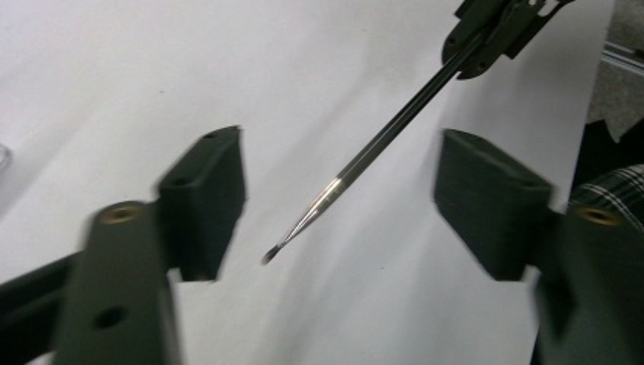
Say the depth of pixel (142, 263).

The distance from the camera to pixel (142, 263) is 6.2 cm.

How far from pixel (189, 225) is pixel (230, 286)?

The segment joining pixel (230, 286) and pixel (189, 225) has a length of 9.8 cm.

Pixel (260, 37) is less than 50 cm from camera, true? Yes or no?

yes

